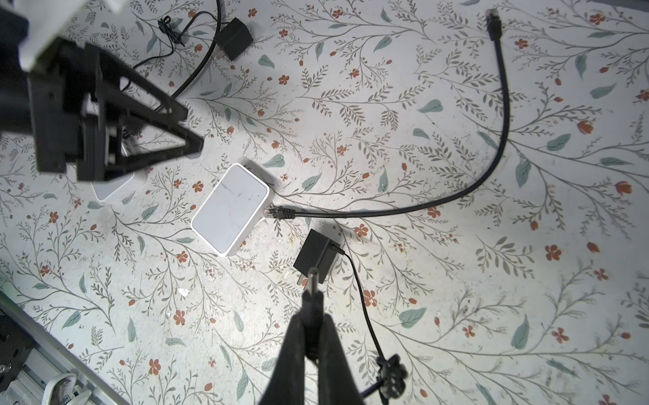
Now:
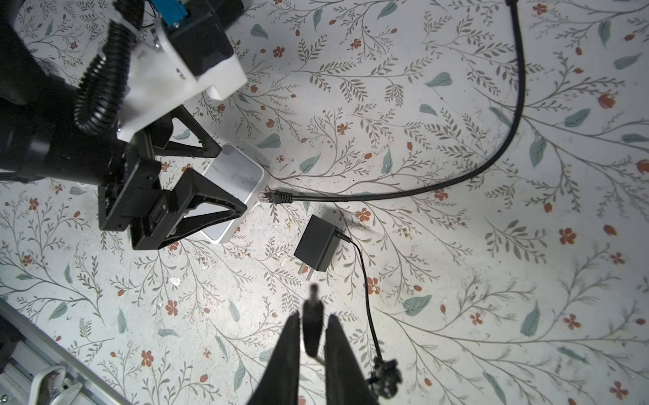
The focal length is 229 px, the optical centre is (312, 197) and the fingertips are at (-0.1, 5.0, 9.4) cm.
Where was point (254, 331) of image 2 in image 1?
[257, 341]
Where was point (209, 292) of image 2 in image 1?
[215, 303]
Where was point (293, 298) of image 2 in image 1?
[295, 309]
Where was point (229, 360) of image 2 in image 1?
[233, 370]
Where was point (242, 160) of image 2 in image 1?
[248, 179]
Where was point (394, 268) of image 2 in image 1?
[390, 281]
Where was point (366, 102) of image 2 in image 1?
[364, 126]
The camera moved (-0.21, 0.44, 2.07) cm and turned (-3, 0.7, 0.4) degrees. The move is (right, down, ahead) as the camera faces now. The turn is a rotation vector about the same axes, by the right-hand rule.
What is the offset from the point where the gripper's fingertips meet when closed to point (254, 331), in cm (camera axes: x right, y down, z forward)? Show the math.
Match in image 1: (257, 341)
Lens distortion: small
Without the rotation = (257, 341) rotated by (3, -0.7, -0.4) degrees = (257, 326)
Disparity in y = 326 - 331 = -5 px, too small to triangulate
Depth ≈ 27.0 cm
Right of the camera ≈ -6.9 cm
Down from the camera ≈ 14.9 cm
From the fingertips = (right, down, depth) - fingertips = (-6.9, 14.9, 27.0) - (-0.1, 5.0, 9.4) = (-6.8, 9.9, 17.6) cm
Between the fingers? no
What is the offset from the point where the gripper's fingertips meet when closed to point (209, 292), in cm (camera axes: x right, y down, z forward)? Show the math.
Match in image 1: (215, 303)
Lens distortion: small
Without the rotation = (215, 303) rotated by (3, -0.7, -0.4) degrees = (215, 290)
Disparity in x = 215 - 209 = 6 px, too small to triangulate
Depth ≈ 28.5 cm
Right of the camera ≈ -12.8 cm
Down from the camera ≈ 11.2 cm
From the fingertips = (right, down, depth) - fingertips = (-12.8, 11.2, 28.5) - (-0.1, 5.0, 9.4) = (-12.7, 6.2, 19.1) cm
Between the fingers? no
